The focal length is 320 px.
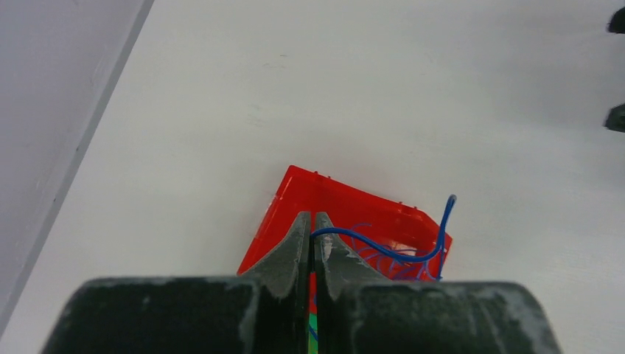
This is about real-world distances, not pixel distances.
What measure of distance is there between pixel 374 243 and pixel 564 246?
0.671 feet

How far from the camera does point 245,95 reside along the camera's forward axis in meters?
0.45

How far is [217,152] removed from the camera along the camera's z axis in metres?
0.43

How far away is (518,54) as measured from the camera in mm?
421

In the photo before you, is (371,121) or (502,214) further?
(371,121)

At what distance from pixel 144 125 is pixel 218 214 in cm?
18.3

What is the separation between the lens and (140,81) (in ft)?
1.59

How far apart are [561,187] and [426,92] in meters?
0.19

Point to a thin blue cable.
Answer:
(398,257)

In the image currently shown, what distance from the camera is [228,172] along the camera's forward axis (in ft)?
1.37

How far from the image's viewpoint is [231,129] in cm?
43.7

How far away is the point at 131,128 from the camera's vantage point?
45.8cm

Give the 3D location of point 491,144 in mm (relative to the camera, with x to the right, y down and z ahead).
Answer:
(213, -40, 387)

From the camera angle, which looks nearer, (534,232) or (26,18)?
(534,232)

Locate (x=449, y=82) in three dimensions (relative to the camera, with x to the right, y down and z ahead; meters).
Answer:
(0.174, -0.126, 0.420)

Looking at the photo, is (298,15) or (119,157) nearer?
(119,157)

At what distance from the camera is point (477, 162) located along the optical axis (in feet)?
1.25

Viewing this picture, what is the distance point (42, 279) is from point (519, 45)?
0.69 meters
